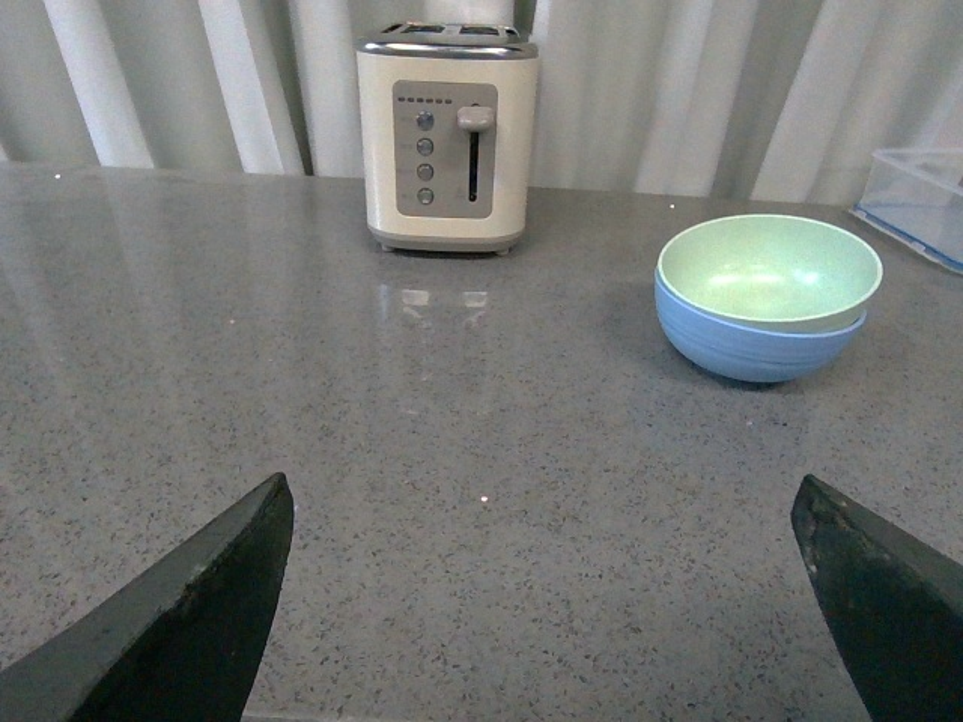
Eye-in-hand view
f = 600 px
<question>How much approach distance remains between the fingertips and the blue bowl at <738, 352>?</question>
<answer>I'd say 10.0 inches.</answer>
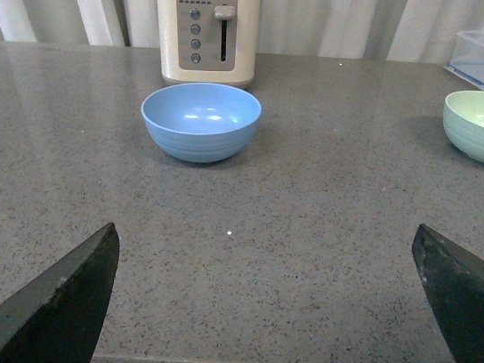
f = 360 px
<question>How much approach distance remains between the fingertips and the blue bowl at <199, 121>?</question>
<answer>I'd say 14.2 inches.</answer>
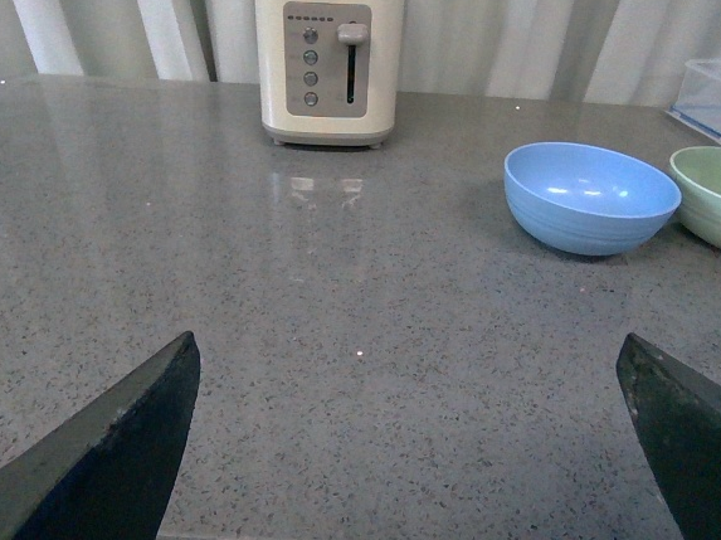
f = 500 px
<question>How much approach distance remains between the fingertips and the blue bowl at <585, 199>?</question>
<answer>I'd say 13.7 inches.</answer>
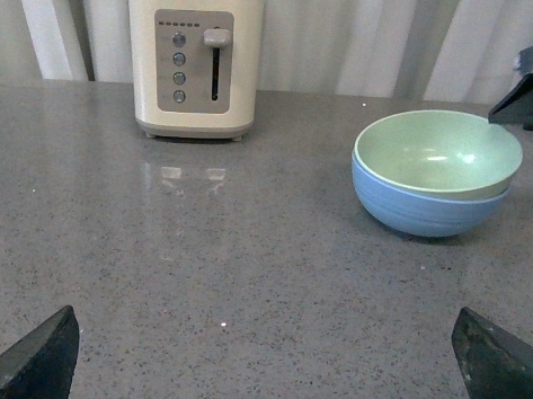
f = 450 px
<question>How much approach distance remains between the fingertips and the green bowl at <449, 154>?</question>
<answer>I'd say 13.9 inches.</answer>
